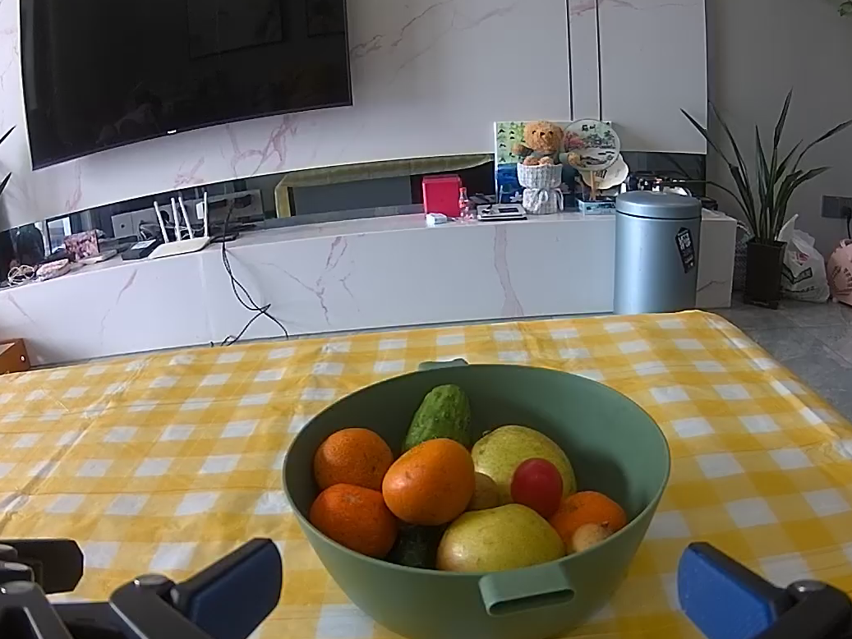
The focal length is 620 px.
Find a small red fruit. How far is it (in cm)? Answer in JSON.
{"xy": [535, 487], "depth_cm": 30.4}
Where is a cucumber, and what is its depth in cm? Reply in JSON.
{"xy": [439, 417], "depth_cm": 36.1}
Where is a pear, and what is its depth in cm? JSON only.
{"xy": [500, 540], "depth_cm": 26.7}
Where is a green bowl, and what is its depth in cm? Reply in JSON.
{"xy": [410, 586], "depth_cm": 23.5}
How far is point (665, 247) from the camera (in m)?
1.60
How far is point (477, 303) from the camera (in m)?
1.90
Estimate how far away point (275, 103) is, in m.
1.71
